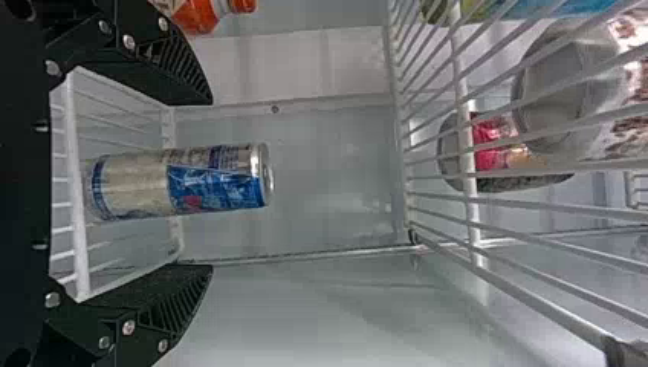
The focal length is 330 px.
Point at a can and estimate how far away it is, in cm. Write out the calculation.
Pixel: (167, 182)
Endpoints: (175, 148), (181, 214)
Size in the image = sqrt((181 - 175)^2 + (214 - 148)^2) = 66 px
Physical size: about 5.0 cm
Depth = focal length * physical size / size in the image = 330 * 5.0 / 66 = 25.0 cm
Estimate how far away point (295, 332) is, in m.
0.186
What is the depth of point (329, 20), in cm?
41.7
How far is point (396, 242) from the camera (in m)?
0.412
